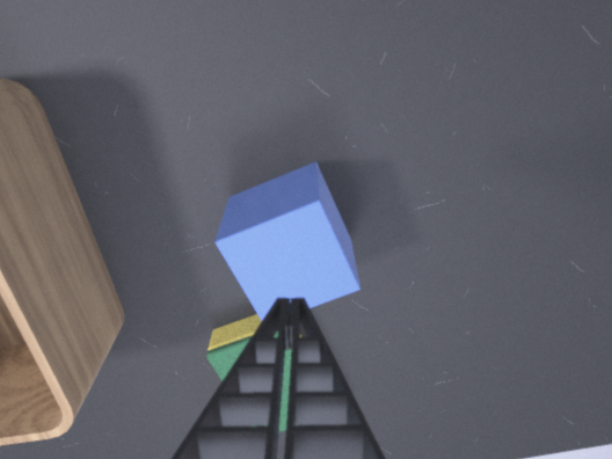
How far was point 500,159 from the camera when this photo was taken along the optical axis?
309 millimetres

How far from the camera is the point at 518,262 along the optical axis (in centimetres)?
34.4

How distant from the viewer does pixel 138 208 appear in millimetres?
322

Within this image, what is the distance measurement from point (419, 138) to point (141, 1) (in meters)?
0.172

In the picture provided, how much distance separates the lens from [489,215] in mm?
326

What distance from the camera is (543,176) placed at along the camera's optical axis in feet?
1.031

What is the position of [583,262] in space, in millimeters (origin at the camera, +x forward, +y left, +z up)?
(344, -197, -23)

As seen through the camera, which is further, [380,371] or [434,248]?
[380,371]

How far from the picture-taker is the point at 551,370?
0.390 metres

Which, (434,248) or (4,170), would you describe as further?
(434,248)

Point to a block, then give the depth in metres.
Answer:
[288,241], 0.266 metres

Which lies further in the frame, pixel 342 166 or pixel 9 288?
pixel 342 166

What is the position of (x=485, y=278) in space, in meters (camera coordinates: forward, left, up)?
(0.349, -0.128, -0.035)

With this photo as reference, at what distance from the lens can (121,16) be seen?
0.271 meters

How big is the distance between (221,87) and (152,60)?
40 mm

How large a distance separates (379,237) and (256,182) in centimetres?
8.9

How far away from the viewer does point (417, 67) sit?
0.283 m

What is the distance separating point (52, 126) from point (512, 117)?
273 millimetres
